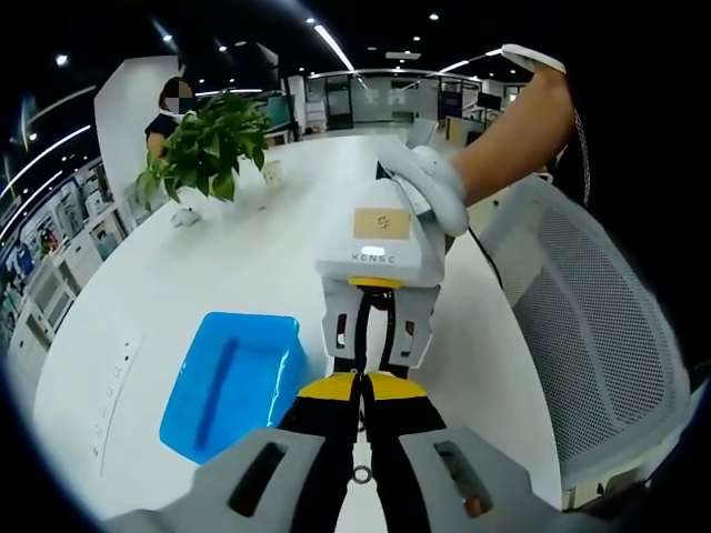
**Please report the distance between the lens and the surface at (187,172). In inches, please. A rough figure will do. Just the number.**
15

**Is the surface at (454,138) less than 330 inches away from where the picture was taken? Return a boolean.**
true

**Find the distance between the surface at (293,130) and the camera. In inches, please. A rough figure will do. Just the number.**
62

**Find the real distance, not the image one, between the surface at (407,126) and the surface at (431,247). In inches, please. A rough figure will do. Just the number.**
263

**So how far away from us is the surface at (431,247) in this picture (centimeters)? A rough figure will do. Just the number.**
11

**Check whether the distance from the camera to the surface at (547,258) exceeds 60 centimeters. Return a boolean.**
false

